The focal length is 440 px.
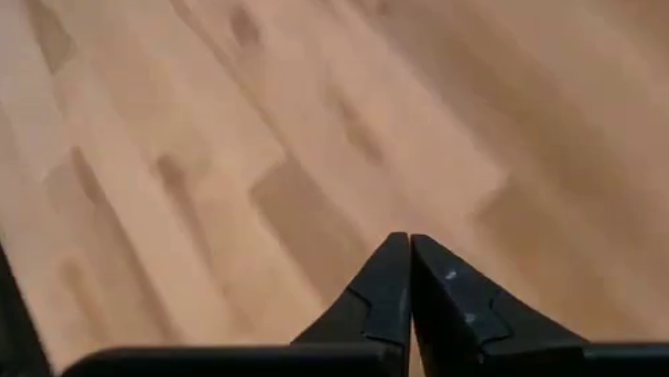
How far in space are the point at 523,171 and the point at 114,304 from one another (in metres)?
0.29

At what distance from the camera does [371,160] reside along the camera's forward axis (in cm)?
27.5

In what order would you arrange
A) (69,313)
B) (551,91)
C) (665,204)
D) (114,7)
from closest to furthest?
(665,204), (551,91), (69,313), (114,7)

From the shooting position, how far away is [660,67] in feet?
0.74

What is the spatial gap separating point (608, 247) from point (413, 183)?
4.38 inches

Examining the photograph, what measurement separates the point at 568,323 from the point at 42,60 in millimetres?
453

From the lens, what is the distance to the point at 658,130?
0.22 meters

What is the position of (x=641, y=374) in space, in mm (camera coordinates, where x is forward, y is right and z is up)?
(33, 25, -15)

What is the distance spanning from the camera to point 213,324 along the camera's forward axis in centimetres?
29.4

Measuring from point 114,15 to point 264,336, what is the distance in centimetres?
29.3

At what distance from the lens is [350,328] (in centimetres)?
6.2

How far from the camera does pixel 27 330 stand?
13.71 inches

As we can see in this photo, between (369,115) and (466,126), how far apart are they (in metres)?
0.06

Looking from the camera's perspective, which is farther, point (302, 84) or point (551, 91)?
point (302, 84)

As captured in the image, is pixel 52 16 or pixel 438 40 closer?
pixel 438 40

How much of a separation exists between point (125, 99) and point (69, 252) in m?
0.12

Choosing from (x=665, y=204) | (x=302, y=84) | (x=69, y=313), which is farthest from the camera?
(x=69, y=313)

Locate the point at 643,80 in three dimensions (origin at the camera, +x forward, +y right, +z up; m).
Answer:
(0.226, 0.172, 0.060)

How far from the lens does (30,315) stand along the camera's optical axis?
0.35m

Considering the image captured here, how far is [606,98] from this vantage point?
0.761 feet

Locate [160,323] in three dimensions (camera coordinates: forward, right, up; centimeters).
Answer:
(30.8, -11.6, -9.0)

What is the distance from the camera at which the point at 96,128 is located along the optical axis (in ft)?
1.19
